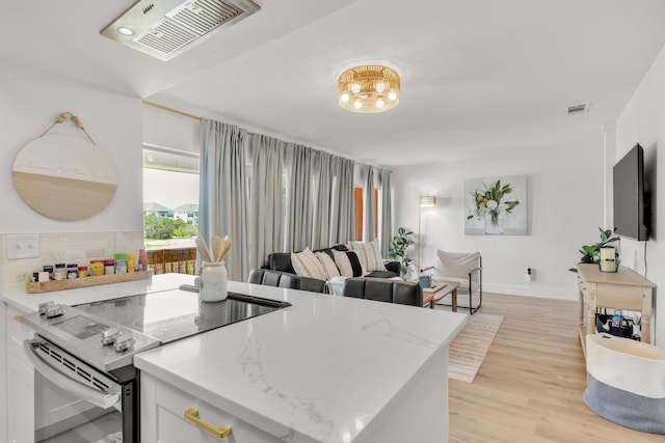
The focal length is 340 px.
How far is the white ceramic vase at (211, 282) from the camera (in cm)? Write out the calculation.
Opposite edges: (212, 261), (212, 302)
Actual size ≈ 18.7 cm
Size in pixels = 302 - 261 = 41 px
Depth = focal length · actual size / size in pixels = 340 · 18.7 / 41 = 155.1 cm
